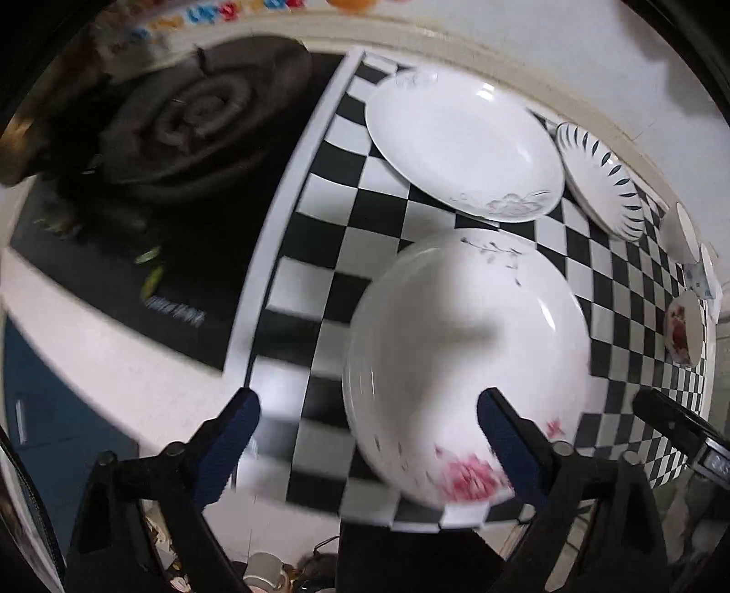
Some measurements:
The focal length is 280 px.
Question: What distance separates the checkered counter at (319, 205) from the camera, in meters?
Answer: The distance between the camera and the checkered counter at (319, 205) comes out to 0.150 metres.

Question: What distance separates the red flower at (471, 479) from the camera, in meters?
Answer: The distance between the camera and the red flower at (471, 479) comes out to 0.132 metres.

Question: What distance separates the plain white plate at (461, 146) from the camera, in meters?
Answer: The distance between the camera and the plain white plate at (461, 146) comes out to 0.165 metres.

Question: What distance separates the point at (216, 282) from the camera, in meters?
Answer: The distance between the camera and the point at (216, 282) comes out to 0.140 metres.

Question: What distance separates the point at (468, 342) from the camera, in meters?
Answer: The distance between the camera and the point at (468, 342) comes out to 0.145 metres.

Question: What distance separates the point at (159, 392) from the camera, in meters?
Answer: The distance between the camera and the point at (159, 392) comes out to 0.126 metres.

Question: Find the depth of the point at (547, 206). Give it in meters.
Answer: The range from the camera to the point at (547, 206) is 0.161 metres.

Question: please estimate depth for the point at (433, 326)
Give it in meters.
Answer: In this image, the depth of the point at (433, 326) is roughly 0.145 metres.

